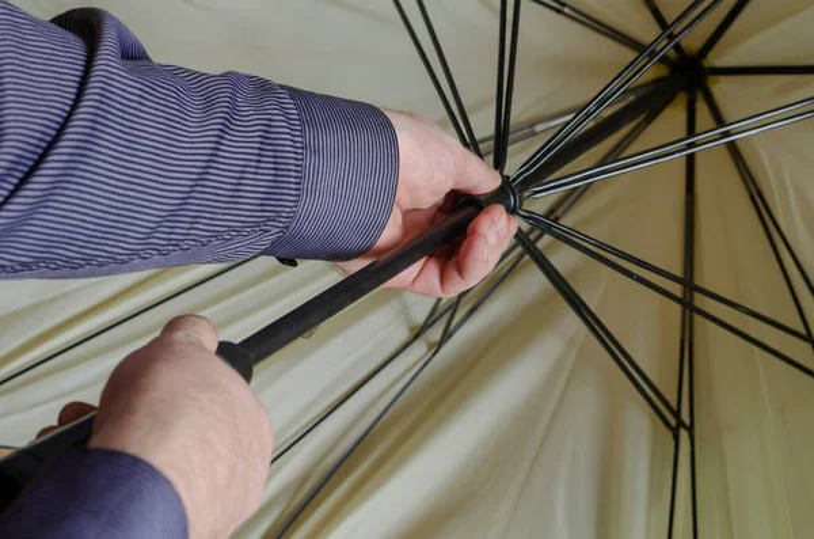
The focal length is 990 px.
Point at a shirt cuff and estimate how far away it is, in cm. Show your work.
Position in the image: (341, 178)
Edges: (330, 259), (352, 101)
Size in the image = √((352 - 330)² + (259 - 101)²) = 160 px
Real size ≈ 10.2 cm
Distance = focal length × real size / size in the image = 990 × 10.2 / 160 = 63.1 cm
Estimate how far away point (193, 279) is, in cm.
85.7
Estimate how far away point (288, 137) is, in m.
0.599
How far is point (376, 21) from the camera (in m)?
0.913
